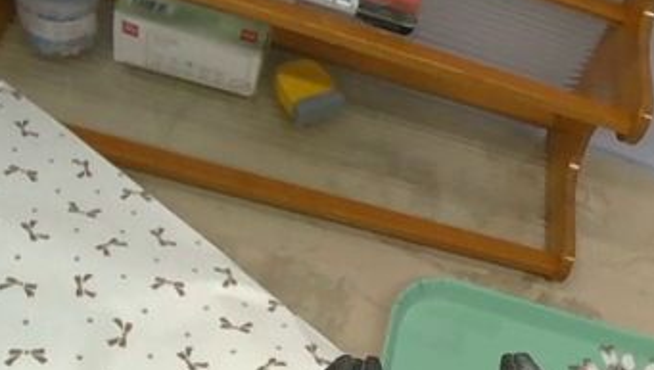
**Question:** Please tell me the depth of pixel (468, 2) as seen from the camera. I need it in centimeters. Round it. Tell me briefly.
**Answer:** Looks like 65 centimetres.

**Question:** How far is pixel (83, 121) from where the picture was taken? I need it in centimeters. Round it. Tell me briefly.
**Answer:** It's roughly 67 centimetres from the lens.

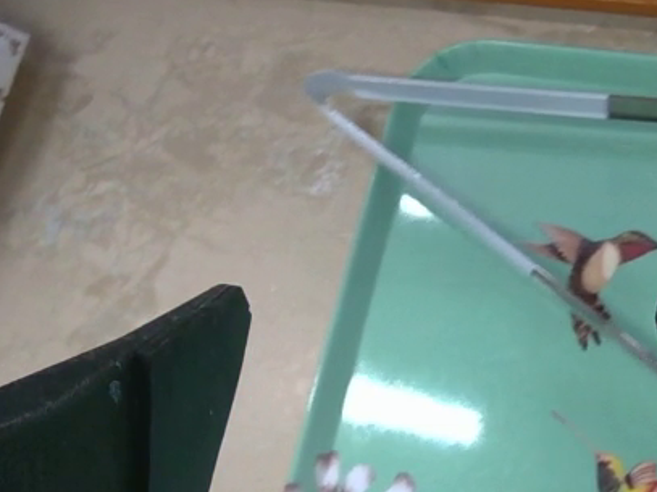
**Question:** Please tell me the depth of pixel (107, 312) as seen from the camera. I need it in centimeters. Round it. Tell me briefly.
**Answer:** Looks like 41 centimetres.

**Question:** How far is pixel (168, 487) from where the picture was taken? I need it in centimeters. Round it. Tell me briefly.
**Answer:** It's roughly 12 centimetres from the lens.

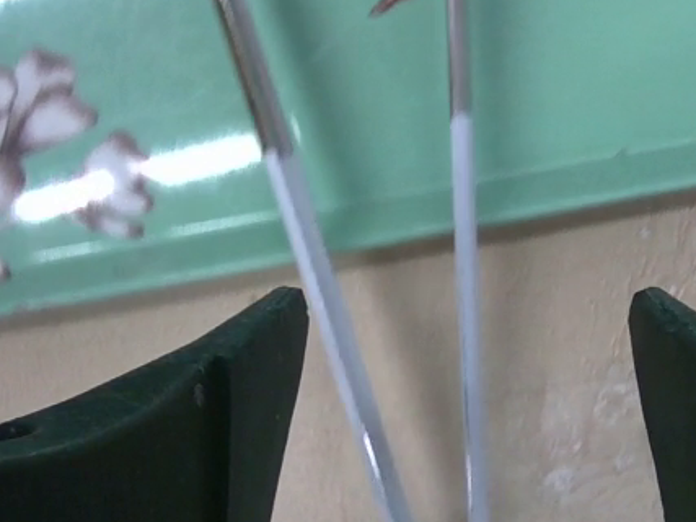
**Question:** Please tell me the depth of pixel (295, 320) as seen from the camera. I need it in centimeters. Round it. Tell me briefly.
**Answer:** Looks like 15 centimetres.

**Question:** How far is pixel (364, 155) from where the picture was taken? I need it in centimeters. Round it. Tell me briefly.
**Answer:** It's roughly 21 centimetres from the lens.

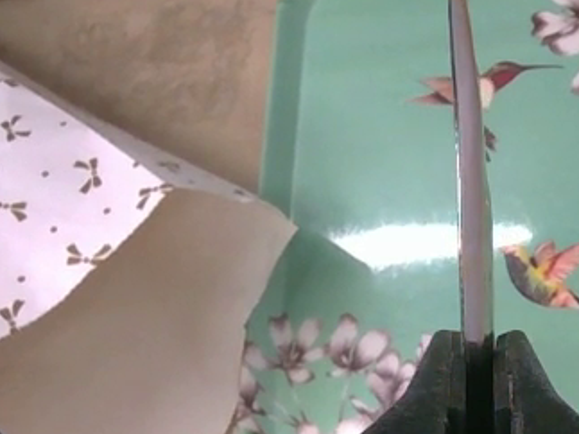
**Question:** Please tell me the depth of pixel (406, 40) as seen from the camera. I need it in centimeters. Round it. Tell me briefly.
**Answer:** Looks like 43 centimetres.

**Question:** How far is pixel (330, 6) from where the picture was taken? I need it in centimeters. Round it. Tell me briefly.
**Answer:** It's roughly 46 centimetres from the lens.

